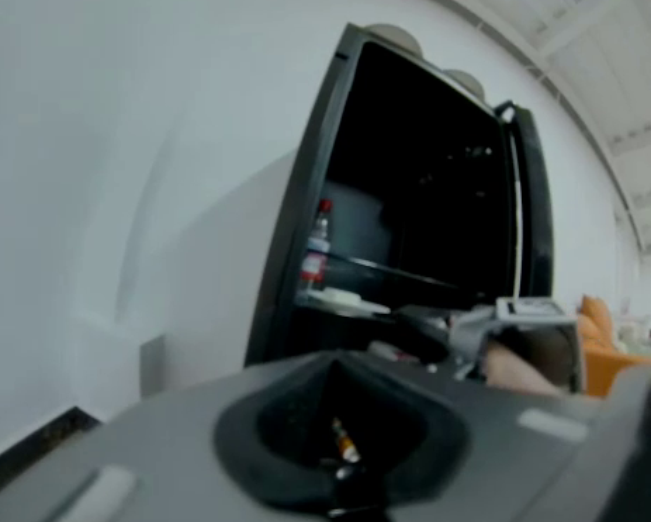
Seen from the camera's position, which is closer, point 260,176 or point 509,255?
point 509,255

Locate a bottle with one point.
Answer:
[318,248]

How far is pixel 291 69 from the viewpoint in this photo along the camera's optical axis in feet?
1.82

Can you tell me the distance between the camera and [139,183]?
43.2 cm

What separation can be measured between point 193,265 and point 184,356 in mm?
251

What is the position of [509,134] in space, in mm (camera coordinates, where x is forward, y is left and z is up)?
(301, -374, 253)

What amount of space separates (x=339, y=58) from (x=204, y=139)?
47.2cm

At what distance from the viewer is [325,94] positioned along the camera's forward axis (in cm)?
20.5

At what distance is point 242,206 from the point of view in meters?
0.54

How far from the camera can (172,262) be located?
49.3cm

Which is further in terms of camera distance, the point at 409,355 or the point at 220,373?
the point at 220,373

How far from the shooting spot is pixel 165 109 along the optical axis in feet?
1.47

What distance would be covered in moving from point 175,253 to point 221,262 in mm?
131

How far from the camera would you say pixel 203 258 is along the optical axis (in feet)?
1.69

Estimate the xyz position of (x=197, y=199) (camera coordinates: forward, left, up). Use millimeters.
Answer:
(508, 346, 163)

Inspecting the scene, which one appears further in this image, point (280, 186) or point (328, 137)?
point (280, 186)

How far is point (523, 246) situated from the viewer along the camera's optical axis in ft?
0.88

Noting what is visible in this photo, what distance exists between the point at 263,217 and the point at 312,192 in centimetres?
38.8
